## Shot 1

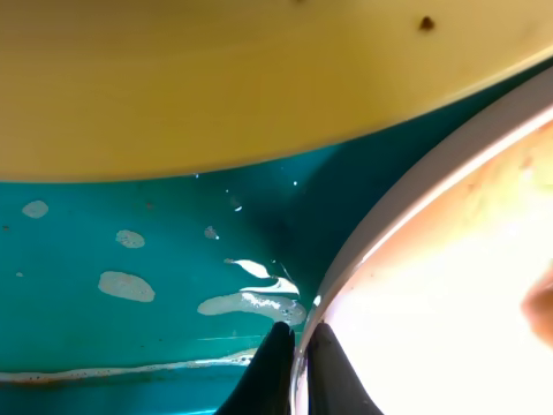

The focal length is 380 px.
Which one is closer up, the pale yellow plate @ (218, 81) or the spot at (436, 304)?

the pale yellow plate @ (218, 81)

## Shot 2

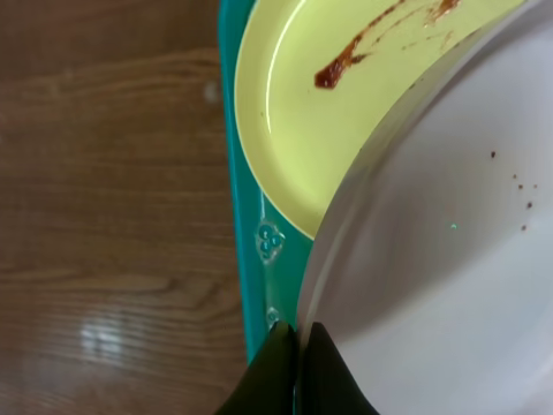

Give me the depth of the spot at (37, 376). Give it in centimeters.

35.9 cm

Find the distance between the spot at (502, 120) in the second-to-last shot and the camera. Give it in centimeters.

7.7 cm

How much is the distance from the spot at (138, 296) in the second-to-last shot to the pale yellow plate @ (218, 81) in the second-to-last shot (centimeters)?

6.8 cm

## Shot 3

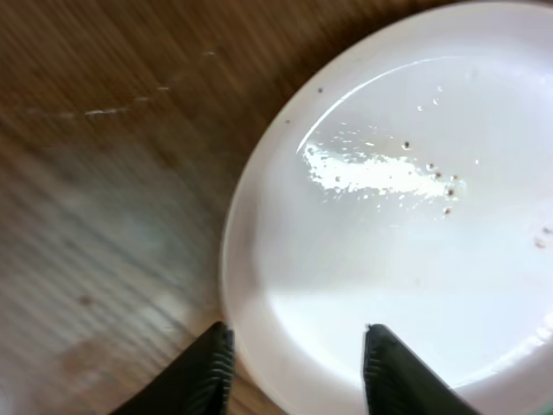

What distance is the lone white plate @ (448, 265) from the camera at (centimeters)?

16.4 cm

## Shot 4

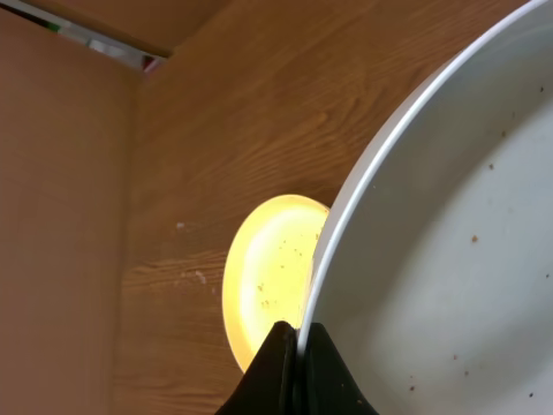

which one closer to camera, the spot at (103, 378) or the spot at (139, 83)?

the spot at (103, 378)

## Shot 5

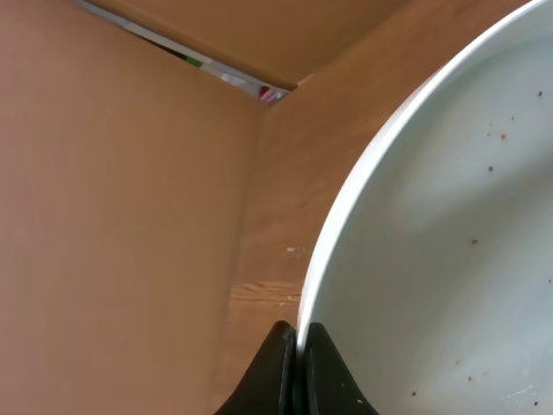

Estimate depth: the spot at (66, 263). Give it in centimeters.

61.0 cm

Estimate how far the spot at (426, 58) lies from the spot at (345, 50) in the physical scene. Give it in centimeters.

20.2 cm

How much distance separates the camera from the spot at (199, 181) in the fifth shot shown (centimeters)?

73.7 cm

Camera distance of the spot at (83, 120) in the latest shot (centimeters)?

65.7 cm

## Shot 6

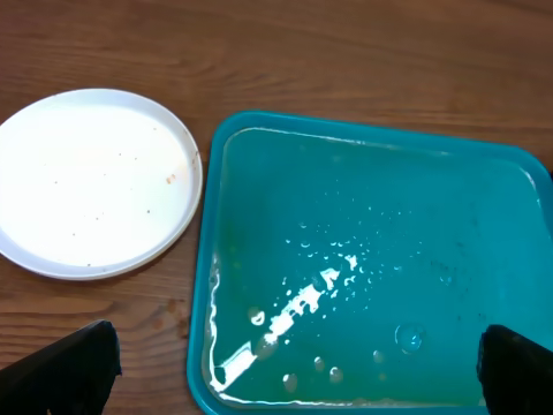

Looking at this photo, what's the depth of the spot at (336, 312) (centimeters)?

34.5 cm

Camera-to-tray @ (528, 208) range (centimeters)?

43.1 cm

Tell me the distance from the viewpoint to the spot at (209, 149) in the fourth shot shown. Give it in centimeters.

53.5 cm

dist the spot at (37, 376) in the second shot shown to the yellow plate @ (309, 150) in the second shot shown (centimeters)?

33.8 cm

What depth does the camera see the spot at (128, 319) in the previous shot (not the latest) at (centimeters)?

63.9 cm

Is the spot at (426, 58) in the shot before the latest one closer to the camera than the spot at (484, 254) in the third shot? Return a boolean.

false

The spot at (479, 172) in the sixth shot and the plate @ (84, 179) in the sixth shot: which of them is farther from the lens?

the spot at (479, 172) in the sixth shot

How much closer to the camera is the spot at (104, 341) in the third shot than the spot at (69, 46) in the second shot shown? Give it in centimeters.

12.8 cm

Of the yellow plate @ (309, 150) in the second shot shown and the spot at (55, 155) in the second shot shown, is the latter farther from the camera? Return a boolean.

true

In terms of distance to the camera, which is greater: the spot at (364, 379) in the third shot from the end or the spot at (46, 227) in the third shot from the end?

the spot at (46, 227) in the third shot from the end

